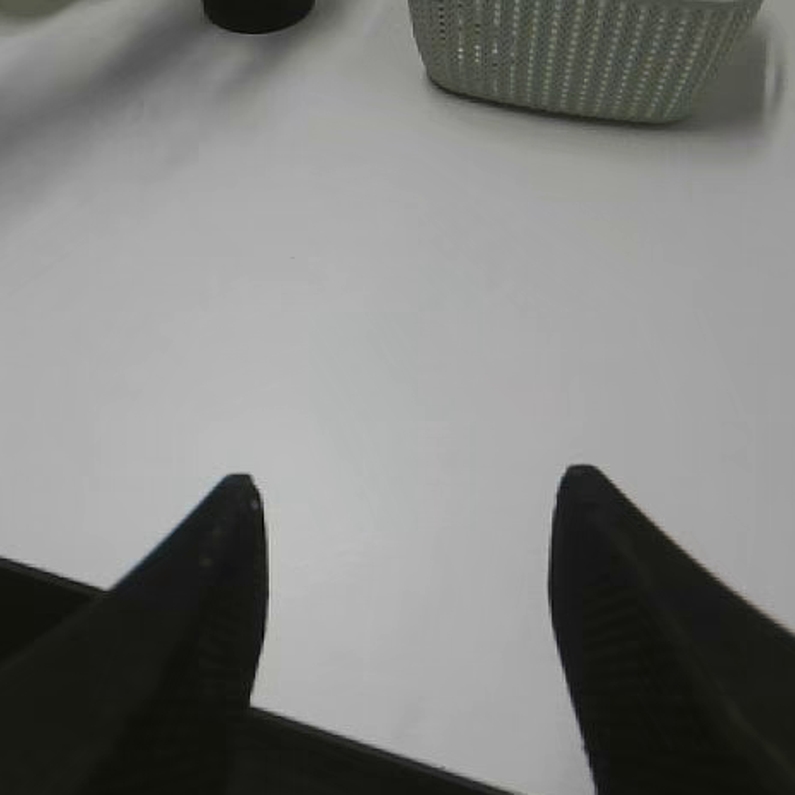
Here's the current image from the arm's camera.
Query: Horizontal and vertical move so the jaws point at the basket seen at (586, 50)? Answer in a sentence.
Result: For the TCP to aim directly at the basket, the required in-plane correction is 10.4cm to the right and 3.7cm up.
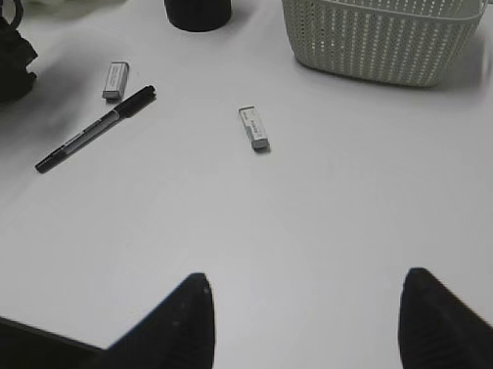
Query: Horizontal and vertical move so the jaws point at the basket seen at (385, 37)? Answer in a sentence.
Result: For the TCP to aim directly at the basket, the required in-plane correction is 8.1cm to the right and 3.2cm up.
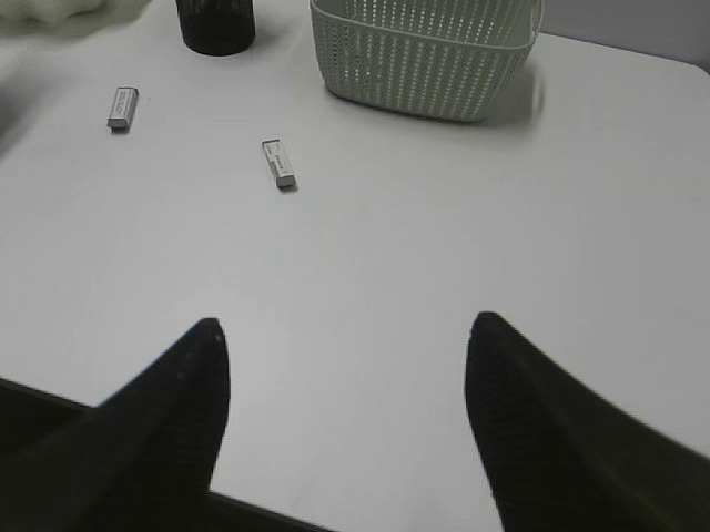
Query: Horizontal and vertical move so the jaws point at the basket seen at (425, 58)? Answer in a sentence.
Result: For the TCP to aim directly at the basket, the required in-plane correction is 7.1cm to the right and 2.6cm up.
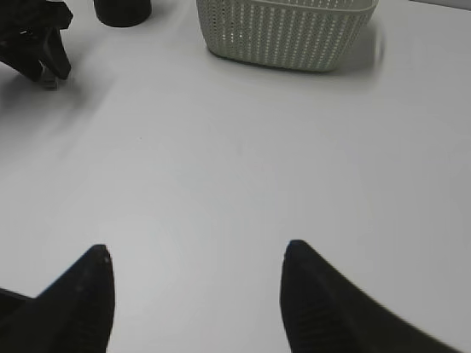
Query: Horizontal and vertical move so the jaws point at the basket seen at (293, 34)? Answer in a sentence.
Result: For the TCP to aim directly at the basket, the required in-plane correction is 11.0cm to the right and 3.6cm up.
